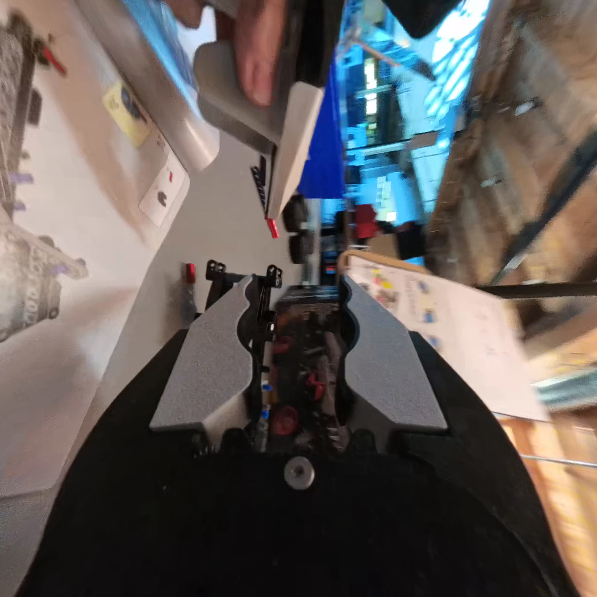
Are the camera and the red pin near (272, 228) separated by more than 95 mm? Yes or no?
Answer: yes
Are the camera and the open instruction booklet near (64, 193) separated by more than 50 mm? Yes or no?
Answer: yes
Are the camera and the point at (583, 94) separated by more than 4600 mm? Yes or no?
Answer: no
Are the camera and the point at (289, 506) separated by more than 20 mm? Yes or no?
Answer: yes
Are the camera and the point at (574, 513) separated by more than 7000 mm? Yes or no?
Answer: no
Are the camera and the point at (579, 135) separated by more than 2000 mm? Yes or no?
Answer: yes
